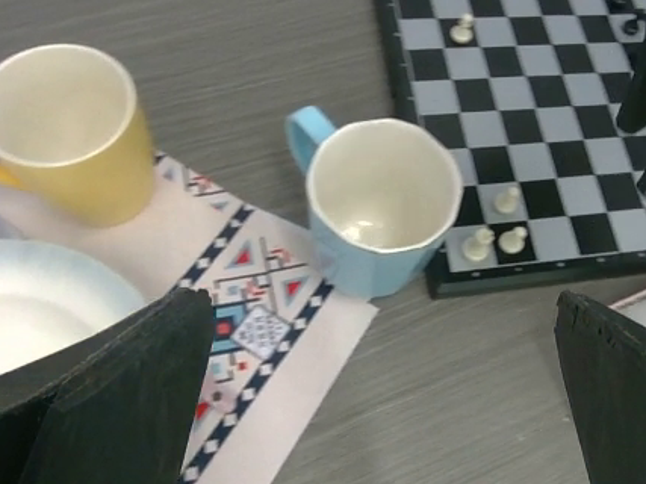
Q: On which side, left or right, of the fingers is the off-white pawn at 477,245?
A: right
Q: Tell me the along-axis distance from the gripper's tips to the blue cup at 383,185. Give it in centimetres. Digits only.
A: 18.7
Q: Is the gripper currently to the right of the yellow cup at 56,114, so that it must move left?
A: Yes
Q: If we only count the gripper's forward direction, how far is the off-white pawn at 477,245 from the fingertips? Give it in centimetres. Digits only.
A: 17.5
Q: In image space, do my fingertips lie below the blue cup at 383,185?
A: Yes
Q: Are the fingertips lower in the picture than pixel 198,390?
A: No
